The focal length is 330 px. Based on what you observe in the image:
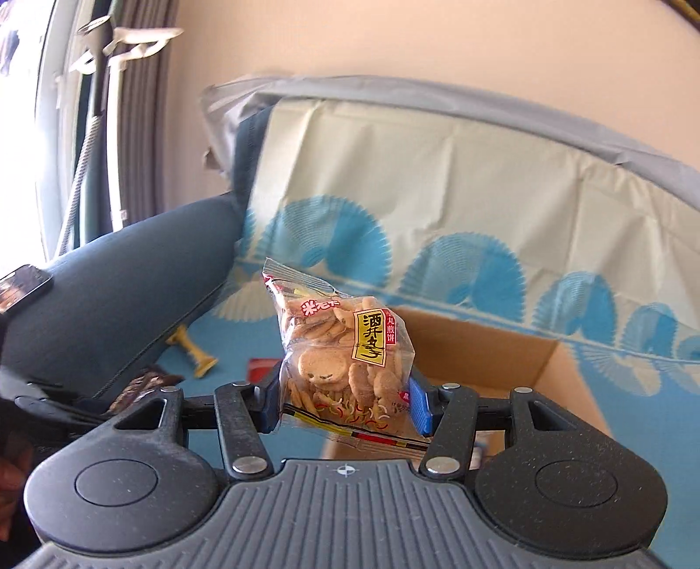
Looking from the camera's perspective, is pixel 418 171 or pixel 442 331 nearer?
pixel 442 331

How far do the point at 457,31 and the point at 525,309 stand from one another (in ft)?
2.375

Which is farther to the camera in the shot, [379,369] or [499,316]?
[499,316]

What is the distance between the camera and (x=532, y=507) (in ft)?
0.133

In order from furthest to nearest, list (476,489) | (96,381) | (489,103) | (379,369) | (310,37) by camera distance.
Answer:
(310,37)
(489,103)
(96,381)
(379,369)
(476,489)

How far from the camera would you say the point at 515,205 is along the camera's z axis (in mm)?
602

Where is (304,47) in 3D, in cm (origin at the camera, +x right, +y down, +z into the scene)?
(-11.4, -67.2, 70.4)

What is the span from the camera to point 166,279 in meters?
0.454

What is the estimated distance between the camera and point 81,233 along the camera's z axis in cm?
69.2

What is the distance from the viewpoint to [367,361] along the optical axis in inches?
4.73

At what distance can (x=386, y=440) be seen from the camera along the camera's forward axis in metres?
0.113

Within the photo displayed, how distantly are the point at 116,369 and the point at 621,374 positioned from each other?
3.104 feet

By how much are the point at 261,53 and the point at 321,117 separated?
1.190 feet

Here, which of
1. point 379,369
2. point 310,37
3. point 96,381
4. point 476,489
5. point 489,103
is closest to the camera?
point 476,489

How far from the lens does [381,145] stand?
0.627 m

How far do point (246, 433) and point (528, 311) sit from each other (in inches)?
27.27

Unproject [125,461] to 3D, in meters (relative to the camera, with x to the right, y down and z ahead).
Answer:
(-0.045, 0.035, 0.049)

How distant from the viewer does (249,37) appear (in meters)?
0.707

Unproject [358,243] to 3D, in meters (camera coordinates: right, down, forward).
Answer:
(0.023, -0.099, 0.637)

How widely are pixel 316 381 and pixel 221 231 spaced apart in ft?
1.910

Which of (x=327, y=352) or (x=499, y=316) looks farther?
(x=499, y=316)

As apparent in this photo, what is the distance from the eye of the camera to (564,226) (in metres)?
0.592

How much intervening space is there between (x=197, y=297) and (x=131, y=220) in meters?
0.569
